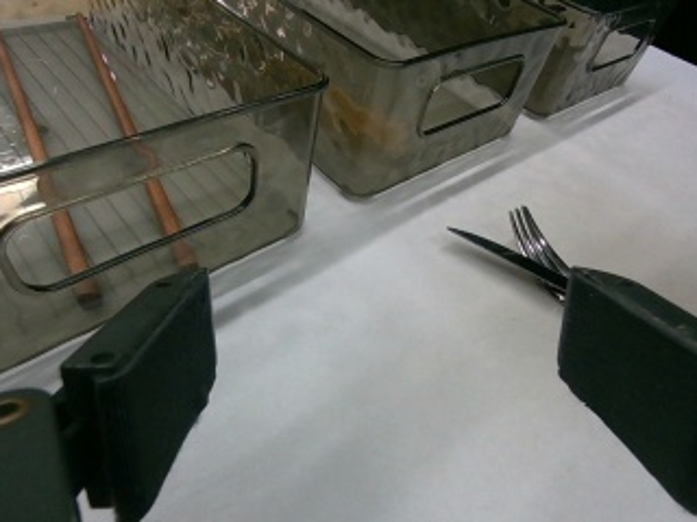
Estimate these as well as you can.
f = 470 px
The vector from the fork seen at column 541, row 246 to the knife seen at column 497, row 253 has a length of three centimetres.
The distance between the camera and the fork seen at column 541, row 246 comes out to twenty-four centimetres.
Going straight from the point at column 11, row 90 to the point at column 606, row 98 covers forty-three centimetres.
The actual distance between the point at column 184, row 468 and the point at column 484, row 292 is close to fifteen centimetres.
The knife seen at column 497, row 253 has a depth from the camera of twenty-three centimetres.
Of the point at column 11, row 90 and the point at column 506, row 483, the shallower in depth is the point at column 506, row 483.
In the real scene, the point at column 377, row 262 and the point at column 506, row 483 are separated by eleven centimetres, point to point.
